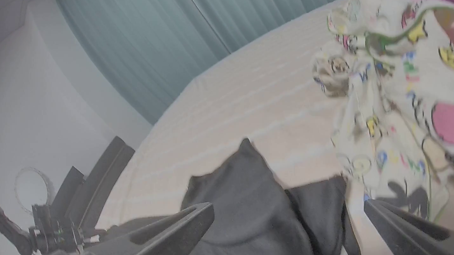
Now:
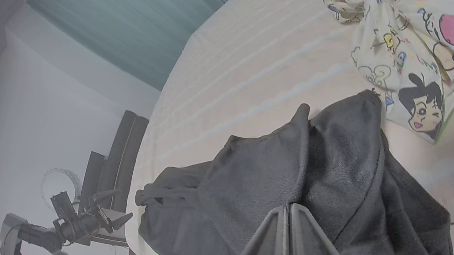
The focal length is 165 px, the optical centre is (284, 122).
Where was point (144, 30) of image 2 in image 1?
[150, 64]
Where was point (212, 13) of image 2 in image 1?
[216, 61]
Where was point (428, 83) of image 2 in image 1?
[412, 192]
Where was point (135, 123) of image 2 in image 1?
[121, 151]
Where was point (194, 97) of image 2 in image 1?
[176, 147]
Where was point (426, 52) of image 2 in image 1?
[413, 144]
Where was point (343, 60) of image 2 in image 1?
[323, 139]
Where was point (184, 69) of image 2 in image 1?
[176, 112]
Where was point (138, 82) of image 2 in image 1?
[134, 111]
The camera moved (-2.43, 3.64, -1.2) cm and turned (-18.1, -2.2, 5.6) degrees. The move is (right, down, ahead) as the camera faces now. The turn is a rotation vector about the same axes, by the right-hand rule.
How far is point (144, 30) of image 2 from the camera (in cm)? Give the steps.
Match in image 1: (150, 64)
Lens distortion: too large to triangulate
Depth: about 131.0 cm
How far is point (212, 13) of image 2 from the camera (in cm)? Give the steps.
Match in image 1: (216, 61)
Lens distortion: too large to triangulate
Depth: about 130.5 cm
